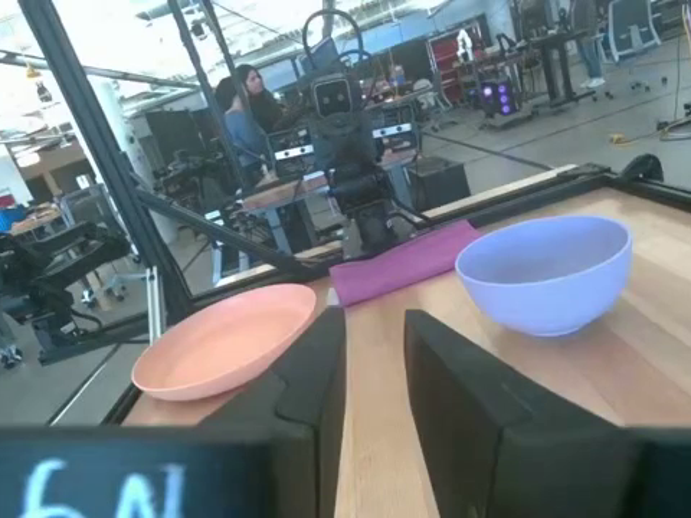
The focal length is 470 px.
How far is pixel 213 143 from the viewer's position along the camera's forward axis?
2.172 m

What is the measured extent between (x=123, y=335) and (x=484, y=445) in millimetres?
862

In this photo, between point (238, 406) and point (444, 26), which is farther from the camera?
point (444, 26)

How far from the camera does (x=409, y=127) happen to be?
589 millimetres

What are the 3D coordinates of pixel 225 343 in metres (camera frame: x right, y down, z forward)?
(-0.168, 0.117, 0.648)

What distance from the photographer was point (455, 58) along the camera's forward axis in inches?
164.00

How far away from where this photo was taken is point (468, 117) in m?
4.295

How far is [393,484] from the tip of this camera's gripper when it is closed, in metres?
0.257

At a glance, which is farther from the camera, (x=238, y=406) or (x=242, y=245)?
(x=242, y=245)

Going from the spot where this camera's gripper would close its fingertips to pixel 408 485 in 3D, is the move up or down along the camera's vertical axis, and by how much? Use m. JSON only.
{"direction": "down", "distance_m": 0.138}

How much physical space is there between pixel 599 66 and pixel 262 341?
4631 mm

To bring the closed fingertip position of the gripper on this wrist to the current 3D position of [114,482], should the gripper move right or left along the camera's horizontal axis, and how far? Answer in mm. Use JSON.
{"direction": "left", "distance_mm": 25}

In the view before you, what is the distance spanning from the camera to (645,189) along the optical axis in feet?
2.063

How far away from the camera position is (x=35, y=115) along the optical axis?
12.283ft

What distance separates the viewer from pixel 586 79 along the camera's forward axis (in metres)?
4.133

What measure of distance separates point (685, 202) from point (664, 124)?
3375 millimetres

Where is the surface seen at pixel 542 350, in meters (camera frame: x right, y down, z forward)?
(0.172, 0.080, 0.412)

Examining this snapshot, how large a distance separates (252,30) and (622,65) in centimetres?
324.8

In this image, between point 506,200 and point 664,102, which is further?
point 664,102

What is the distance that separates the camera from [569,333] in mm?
417

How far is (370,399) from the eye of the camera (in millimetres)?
424

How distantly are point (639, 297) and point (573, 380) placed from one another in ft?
0.440

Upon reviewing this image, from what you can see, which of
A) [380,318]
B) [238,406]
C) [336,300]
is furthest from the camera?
[336,300]

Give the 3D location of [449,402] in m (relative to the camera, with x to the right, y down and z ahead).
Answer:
(0.018, 0.024, 0.079)

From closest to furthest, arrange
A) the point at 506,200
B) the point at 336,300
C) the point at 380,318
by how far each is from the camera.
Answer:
1. the point at 380,318
2. the point at 336,300
3. the point at 506,200

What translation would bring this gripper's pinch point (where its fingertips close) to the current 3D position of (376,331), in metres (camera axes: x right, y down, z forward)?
(0.027, 0.066, 0.431)
